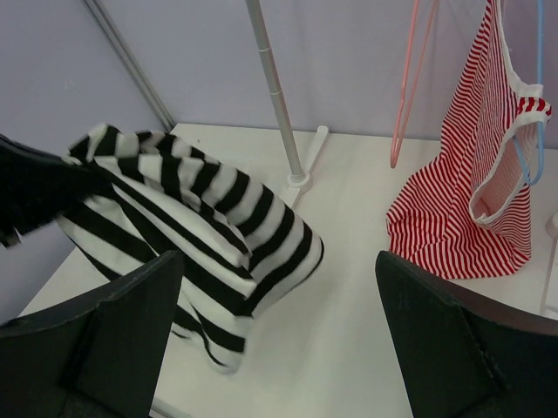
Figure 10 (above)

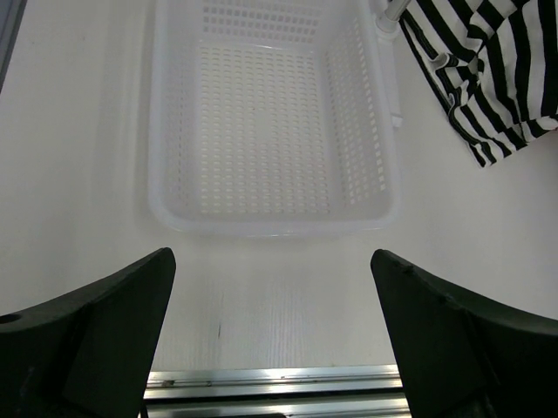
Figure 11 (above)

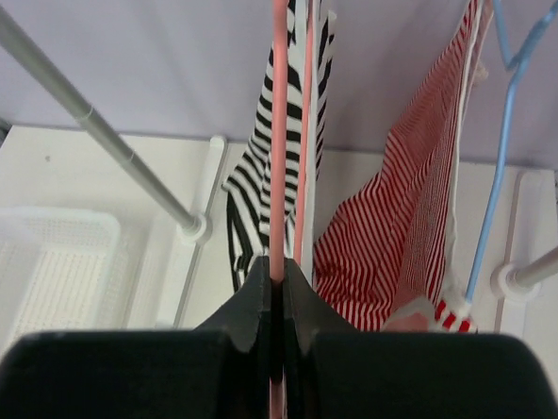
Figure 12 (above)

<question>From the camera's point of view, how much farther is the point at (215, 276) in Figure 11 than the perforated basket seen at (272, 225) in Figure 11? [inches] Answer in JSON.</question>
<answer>{"result_in": 2.9}</answer>
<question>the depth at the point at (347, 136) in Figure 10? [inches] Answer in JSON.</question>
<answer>{"result_in": 34.3}</answer>
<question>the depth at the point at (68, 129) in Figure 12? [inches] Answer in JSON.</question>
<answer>{"result_in": 31.8}</answer>
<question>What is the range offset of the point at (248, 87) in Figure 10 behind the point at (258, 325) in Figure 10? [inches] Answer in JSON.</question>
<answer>{"result_in": 10.3}</answer>
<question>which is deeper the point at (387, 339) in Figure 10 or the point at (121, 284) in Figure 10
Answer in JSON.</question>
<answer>{"result": "point at (387, 339) in Figure 10"}</answer>
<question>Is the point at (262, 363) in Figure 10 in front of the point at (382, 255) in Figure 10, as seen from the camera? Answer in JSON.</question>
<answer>{"result": false}</answer>
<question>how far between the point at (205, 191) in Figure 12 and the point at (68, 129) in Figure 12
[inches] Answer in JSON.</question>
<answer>{"result_in": 15.1}</answer>
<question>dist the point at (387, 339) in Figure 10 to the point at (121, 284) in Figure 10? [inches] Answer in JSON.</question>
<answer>{"result_in": 20.8}</answer>
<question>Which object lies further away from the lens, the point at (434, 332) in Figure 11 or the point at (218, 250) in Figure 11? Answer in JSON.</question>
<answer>{"result": "point at (218, 250) in Figure 11"}</answer>
